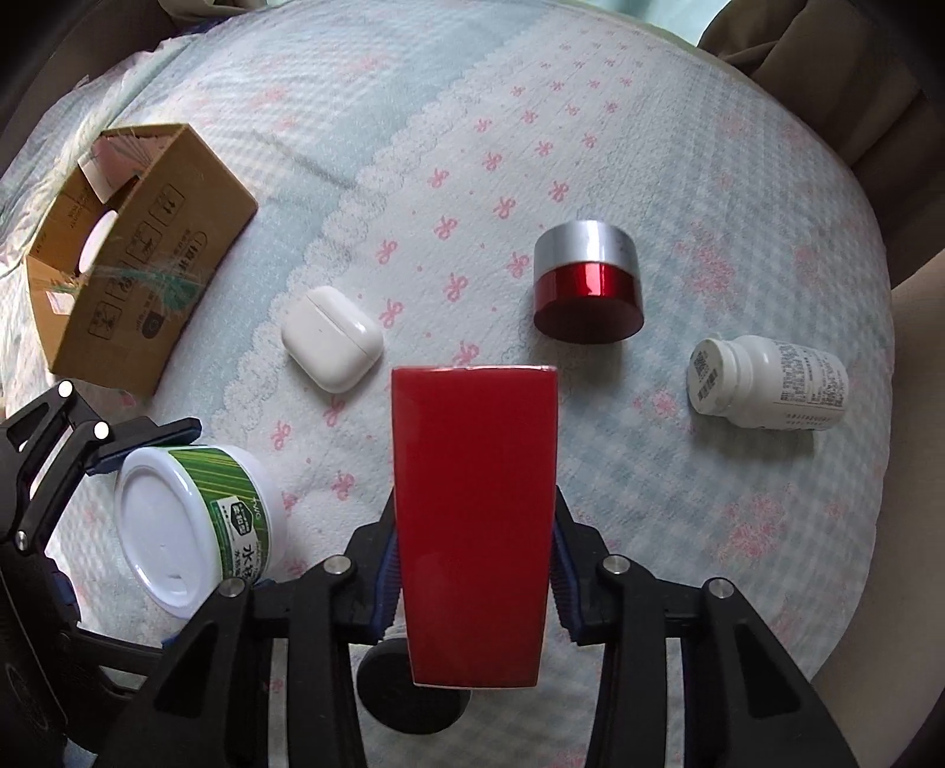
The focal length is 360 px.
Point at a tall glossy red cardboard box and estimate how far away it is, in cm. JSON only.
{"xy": [475, 518], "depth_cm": 8.5}
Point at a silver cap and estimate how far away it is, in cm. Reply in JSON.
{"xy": [585, 243], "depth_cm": 15.5}
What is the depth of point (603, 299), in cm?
15.2
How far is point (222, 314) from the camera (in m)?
0.204
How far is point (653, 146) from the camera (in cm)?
22.1
